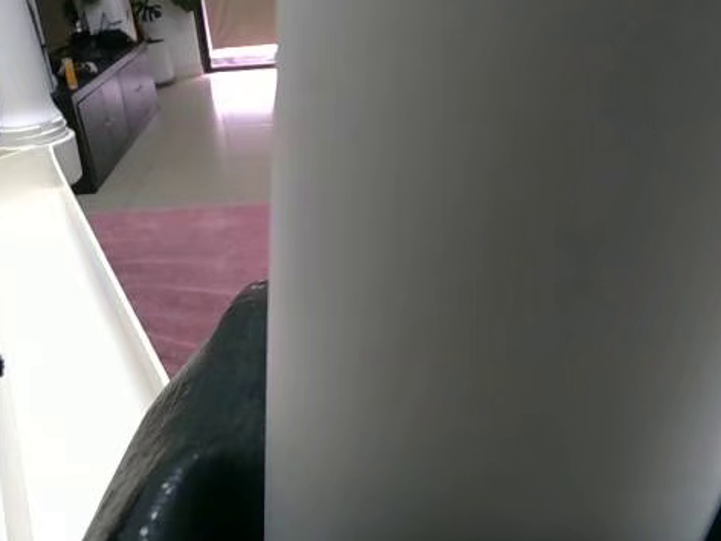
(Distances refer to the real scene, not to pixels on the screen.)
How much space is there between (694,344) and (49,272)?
13.15 inches

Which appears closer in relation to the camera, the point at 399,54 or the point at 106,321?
the point at 399,54

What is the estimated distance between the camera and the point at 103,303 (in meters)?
0.29

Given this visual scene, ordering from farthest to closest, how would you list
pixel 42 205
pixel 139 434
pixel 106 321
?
pixel 42 205 > pixel 106 321 > pixel 139 434

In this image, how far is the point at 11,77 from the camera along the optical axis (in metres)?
0.47

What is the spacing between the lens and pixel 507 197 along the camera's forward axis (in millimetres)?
45

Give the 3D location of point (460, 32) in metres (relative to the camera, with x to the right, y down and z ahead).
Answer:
(0.007, -0.017, 0.042)

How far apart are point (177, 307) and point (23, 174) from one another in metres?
0.19

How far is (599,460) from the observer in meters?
0.06

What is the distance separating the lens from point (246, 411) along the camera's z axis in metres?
0.06

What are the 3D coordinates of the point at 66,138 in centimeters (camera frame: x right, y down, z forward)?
(-22.5, -10.1, 46.0)

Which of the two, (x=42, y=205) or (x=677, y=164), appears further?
(x=42, y=205)

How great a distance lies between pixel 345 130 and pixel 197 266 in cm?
30.8

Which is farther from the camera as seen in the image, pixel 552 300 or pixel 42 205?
pixel 42 205

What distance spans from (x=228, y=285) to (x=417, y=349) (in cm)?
28.0

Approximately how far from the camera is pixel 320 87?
0.158ft

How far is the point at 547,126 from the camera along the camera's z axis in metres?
0.04

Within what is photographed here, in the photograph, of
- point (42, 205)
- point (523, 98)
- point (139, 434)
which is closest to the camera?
point (523, 98)

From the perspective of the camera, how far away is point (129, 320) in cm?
25.4

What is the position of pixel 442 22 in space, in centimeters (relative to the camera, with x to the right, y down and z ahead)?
(0.6, -1.7, 4.2)

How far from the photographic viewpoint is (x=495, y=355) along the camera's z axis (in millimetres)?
51

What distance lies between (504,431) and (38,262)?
34.0 cm

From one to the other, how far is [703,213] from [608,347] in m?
0.01
